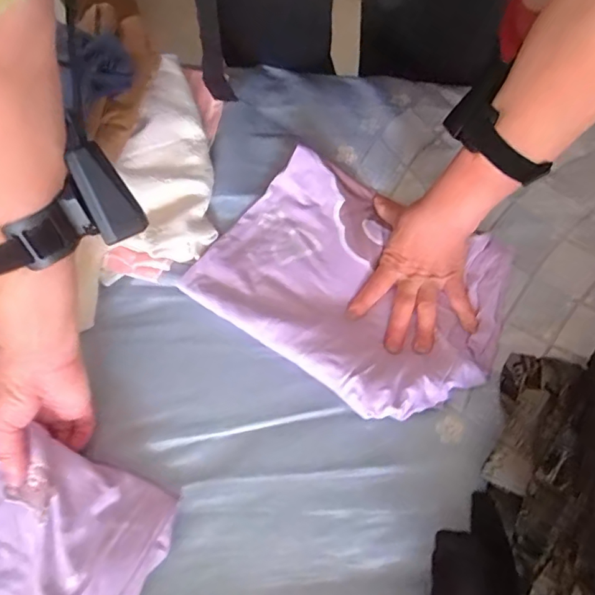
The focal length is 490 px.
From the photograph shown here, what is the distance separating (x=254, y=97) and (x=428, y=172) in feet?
0.777

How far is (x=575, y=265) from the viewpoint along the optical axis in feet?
1.676

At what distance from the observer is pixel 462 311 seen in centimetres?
49.5

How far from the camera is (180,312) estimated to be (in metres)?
0.508

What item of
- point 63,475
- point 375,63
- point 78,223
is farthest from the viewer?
point 375,63

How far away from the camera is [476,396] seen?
1.504ft

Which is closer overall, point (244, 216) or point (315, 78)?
point (244, 216)

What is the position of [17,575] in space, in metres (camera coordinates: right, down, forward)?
(-0.216, 0.214, 0.379)

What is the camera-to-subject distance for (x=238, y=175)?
564 millimetres

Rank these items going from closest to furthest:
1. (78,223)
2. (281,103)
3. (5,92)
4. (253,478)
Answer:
(5,92)
(78,223)
(253,478)
(281,103)

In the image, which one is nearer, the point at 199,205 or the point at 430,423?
the point at 430,423

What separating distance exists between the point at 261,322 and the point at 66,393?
0.176 meters

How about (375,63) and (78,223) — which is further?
(375,63)

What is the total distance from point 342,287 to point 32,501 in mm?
334

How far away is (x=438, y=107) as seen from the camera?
604 mm

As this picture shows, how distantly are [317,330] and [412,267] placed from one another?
0.122 m

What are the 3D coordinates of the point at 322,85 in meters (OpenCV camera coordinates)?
(0.033, -0.275, 0.640)

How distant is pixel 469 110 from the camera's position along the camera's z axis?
0.428 meters

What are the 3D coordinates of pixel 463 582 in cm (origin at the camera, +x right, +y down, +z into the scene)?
(11.8, 20.3, 35.0)

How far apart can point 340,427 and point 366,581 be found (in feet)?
0.417

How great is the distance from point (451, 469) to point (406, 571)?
0.092m

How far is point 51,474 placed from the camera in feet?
1.300

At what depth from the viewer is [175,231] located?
49.6 centimetres
